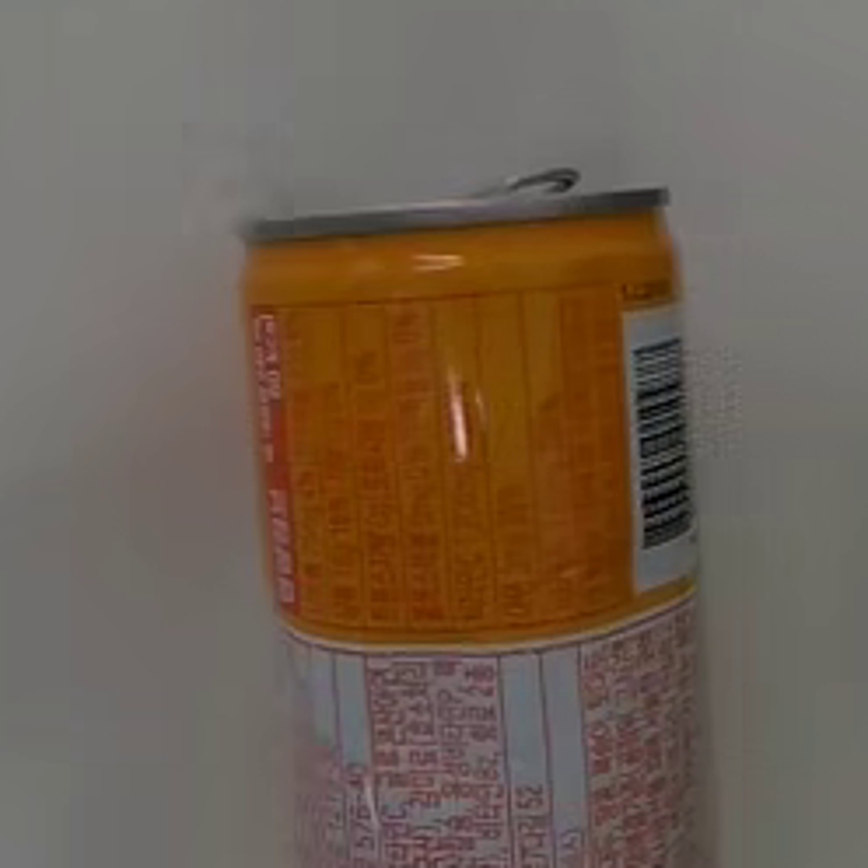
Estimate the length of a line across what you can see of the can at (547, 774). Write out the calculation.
True size ≈ 4.5 cm
Edge pixels: (300, 792), (701, 763)
Apparent size = √((701 − 300)² + (792 − 763)²) = 402 px
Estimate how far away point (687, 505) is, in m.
0.156
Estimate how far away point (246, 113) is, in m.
0.185
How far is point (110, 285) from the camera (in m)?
0.179
